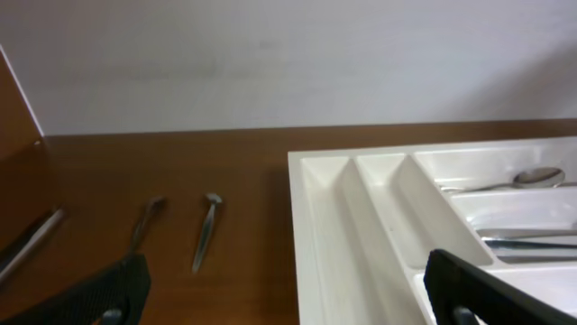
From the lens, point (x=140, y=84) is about 0.598 m away.
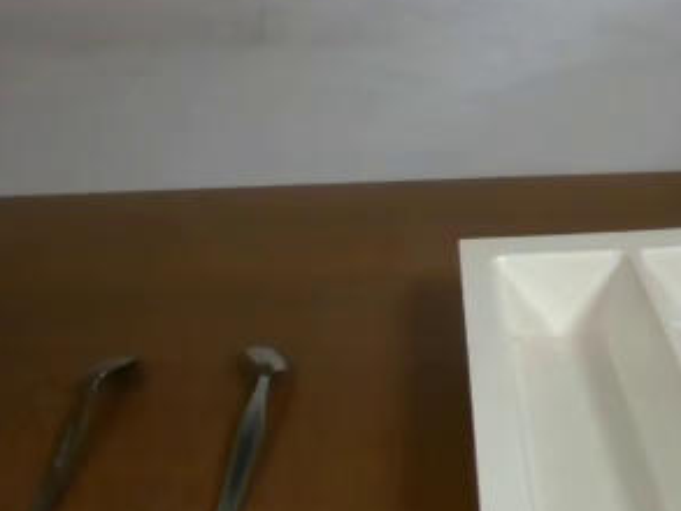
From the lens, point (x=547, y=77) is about 0.574 m away.
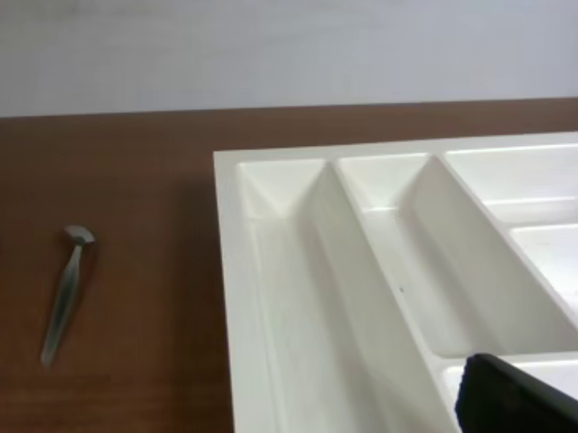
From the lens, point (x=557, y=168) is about 0.445 m away.
